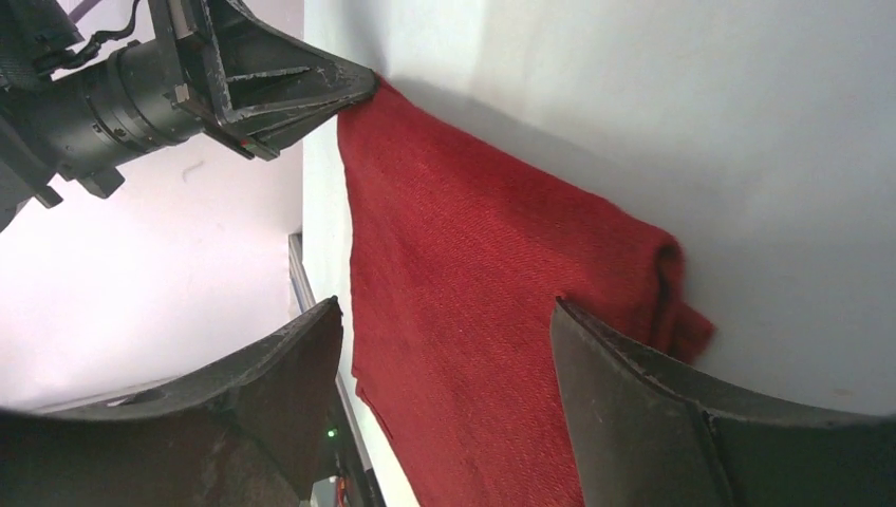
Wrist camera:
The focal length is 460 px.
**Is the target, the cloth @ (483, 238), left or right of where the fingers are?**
right

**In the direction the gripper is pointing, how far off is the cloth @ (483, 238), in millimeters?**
33

